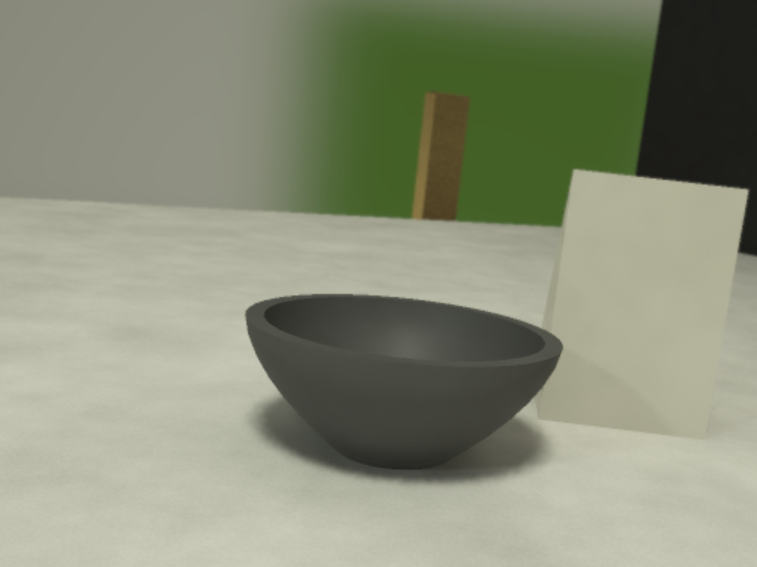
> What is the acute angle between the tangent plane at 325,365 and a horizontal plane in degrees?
76
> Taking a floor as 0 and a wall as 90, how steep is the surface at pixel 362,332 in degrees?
61
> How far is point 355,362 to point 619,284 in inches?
5
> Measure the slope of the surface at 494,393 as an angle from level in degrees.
65
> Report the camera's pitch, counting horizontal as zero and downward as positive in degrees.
9
